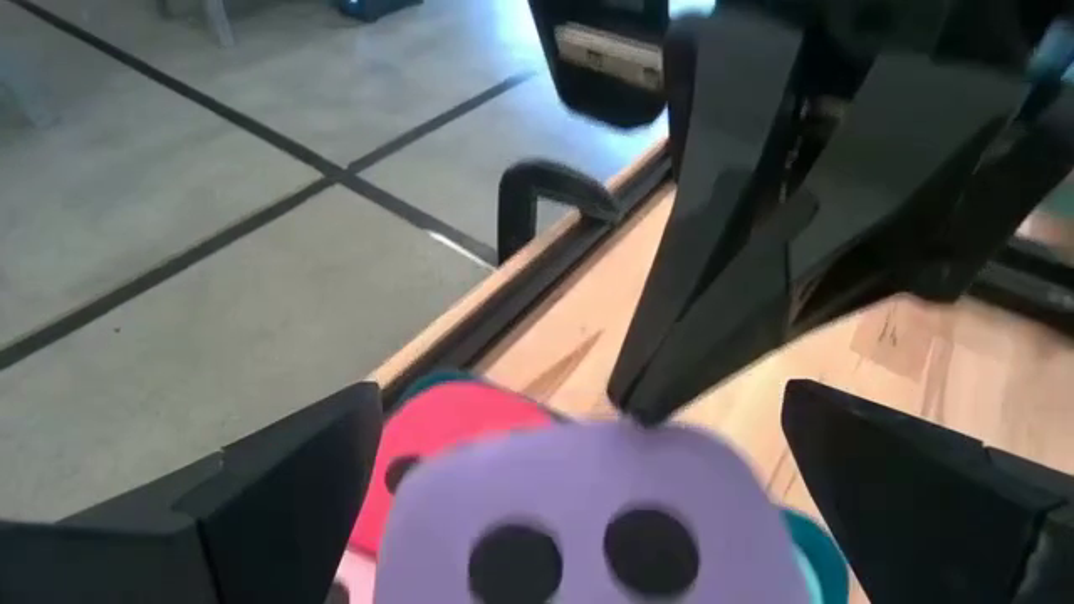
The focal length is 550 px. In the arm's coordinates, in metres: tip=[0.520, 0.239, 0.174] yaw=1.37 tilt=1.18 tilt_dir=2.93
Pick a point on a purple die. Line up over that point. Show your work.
Purple die: at (579, 520)
Going straight down, the gripper lands at: (587, 425)
Offset right in the image ≈ -0.002 m
Offset up in the image ≈ -0.020 m
Image right, in the arm's axes = (cos(yaw), sin(yaw)) = (cos(1.37), sin(1.37)) = (0.199, 0.980)
Image up, in the arm's axes = (-sin(yaw), cos(yaw)) = (-0.980, 0.199)
Move = offset right · image right + offset up · image up = -0.002 · (0.199, 0.980) + (-0.020) · (-0.980, 0.199) = (0.019, -0.006) m
New position = tip + move = (0.520, 0.239) + (0.019, -0.006) = (0.539, 0.233) m
Length of the move = √(0.019² + (-0.006)²) = 0.01992 m
Lined up before the move (within 0.02 m)? 0.01992 < 0.02, so yes
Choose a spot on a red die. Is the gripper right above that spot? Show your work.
Red die: at (455, 426)
Going straight down, the gripper lands at: (587, 425)
Offset right in the image ≈ -0.041 m
Offset up in the image ≈ 0.057 m
Image right, in the arm's axes = (cos(yaw), sin(yaw)) = (cos(1.37), sin(1.37)) = (0.199, 0.980)
Image up, in the arm's axes = (-sin(yaw), cos(yaw)) = (-0.980, 0.199)
Move = offset right · image right + offset up · image up = -0.041 · (0.199, 0.980) + 0.057 · (-0.980, 0.199) = (-0.064, -0.029) m
New position = tip + move = (0.520, 0.239) + (-0.064, -0.029) = (0.456, 0.210) m
Length of the move = √((-0.064)² + (-0.029)²) = 0.070 m
Lined up (within 0.02 m)? 0.070 ≥ 0.02, so no
